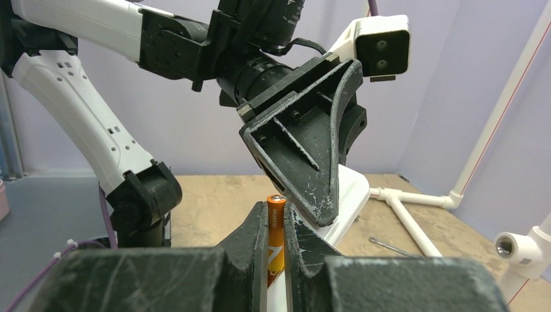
> How far from the camera would you say the spot at x=153, y=36 is?
1: 20.0 inches
2: 10.7 inches
2
> Estimate how far from the lens the spot at x=386, y=136 is.
1: 62.4 inches
2: 35.5 inches
2
> How much more remote from the camera is the spot at x=422, y=38 than the spot at x=34, y=177?
1: 8.2 inches
2: 5.4 inches
1
> What's the distance to the spot at x=476, y=238 from the camera position?
1: 4.0 inches
2: 25.9 inches
3: 13.9 inches
4: 7.5 inches
2
> What is the depth value of the spot at x=472, y=155?
1: 28.1 inches
2: 12.9 inches
3: 6.0 inches
1
